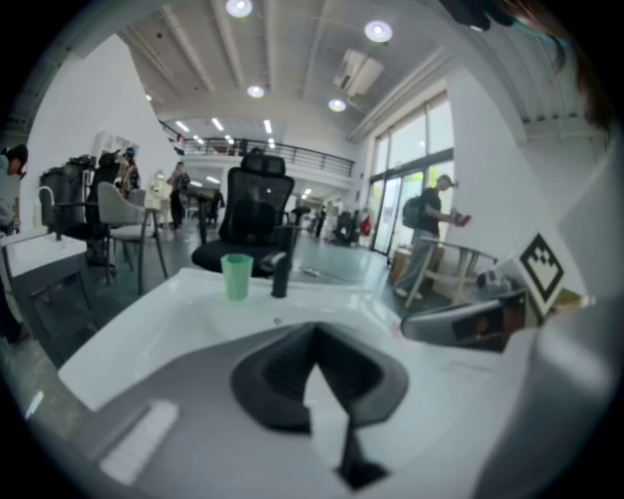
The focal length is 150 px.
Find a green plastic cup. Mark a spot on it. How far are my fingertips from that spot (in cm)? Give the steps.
Where the fingertips would meet: pixel (323, 317), depth ≈ 11.0 cm
Green plastic cup: pixel (236, 275), depth ≈ 28.9 cm
Ahead = object depth − fingertip depth = 28.9 − 11.0 = 17.9 cm
Right of the fingertips ≈ -17.1 cm
Down from the fingertips ≈ 0.0 cm
Distance = √(ahead² + right² + down²) = √(17.9² + (-17.1)² + 0.0²) = 24.8 cm
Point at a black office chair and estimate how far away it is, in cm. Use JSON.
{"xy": [253, 219], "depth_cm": 98.9}
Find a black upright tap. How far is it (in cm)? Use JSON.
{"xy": [282, 273], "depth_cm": 34.0}
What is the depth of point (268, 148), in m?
4.747
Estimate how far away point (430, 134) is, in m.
2.387
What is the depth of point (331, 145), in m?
5.154
